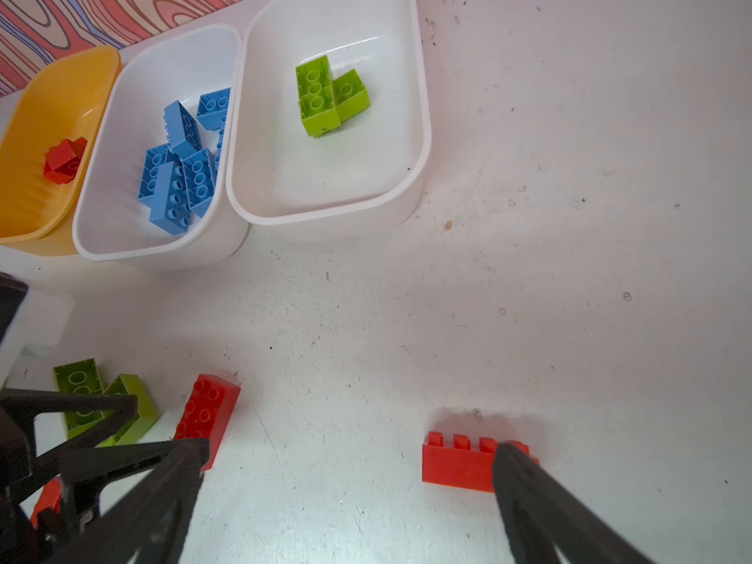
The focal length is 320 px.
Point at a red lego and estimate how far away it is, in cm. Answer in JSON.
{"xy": [215, 394], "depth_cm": 25.5}
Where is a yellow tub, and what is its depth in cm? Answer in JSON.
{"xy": [23, 210], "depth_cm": 39.9}
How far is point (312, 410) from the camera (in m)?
0.250
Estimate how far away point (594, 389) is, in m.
0.203
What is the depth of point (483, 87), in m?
0.293
